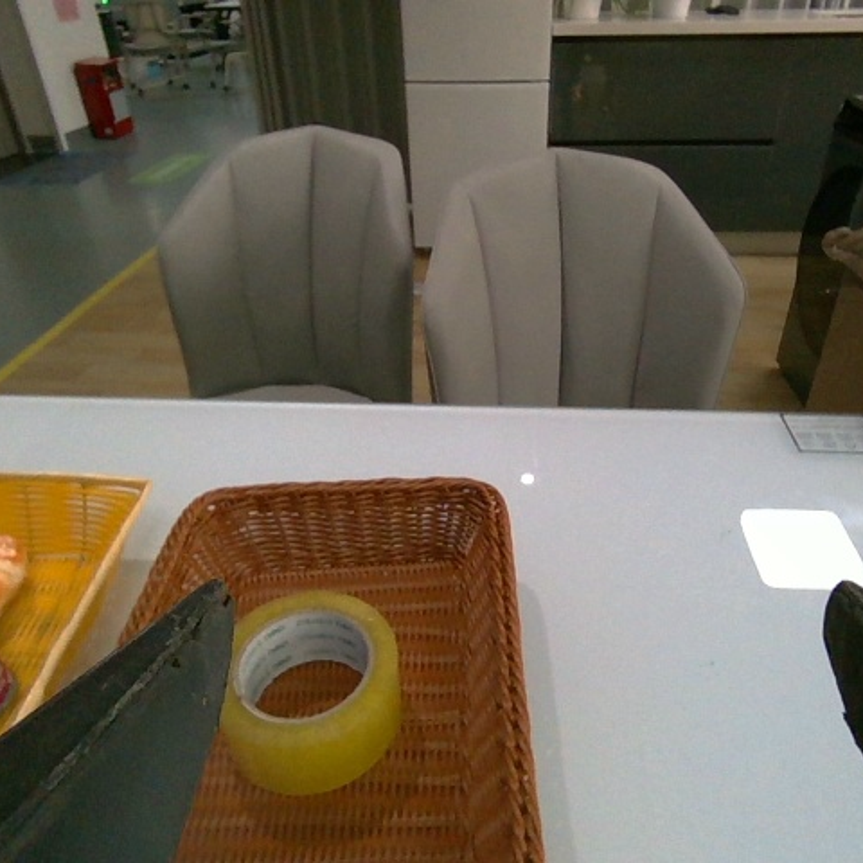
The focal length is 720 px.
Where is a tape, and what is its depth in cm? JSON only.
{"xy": [308, 754], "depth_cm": 38.1}
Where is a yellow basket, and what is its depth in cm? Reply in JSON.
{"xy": [71, 520], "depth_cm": 59.2}
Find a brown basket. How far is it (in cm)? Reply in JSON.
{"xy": [419, 547], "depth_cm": 57.0}
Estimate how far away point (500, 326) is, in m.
1.093
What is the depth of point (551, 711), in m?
0.472
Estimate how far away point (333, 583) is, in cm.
55.5
